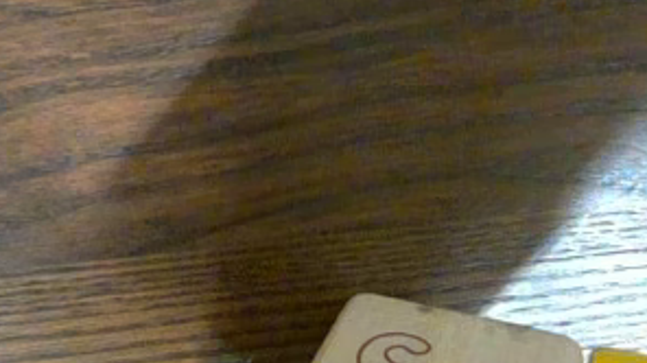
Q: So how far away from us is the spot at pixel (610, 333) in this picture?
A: approx. 120mm
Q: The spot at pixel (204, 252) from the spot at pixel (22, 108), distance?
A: approx. 29mm
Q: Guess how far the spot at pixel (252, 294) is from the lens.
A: approx. 96mm
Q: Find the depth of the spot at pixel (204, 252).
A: approx. 91mm
